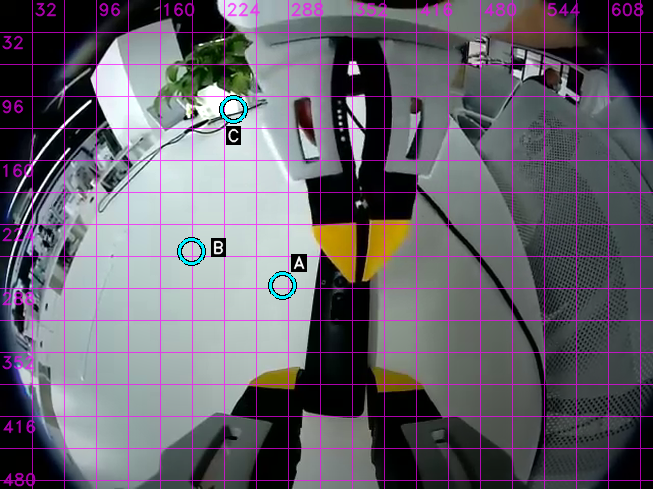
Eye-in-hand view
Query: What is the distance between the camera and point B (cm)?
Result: 20.3
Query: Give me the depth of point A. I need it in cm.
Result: 17.0
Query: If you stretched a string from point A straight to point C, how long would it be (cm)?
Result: 63.5
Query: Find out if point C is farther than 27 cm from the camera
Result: yes
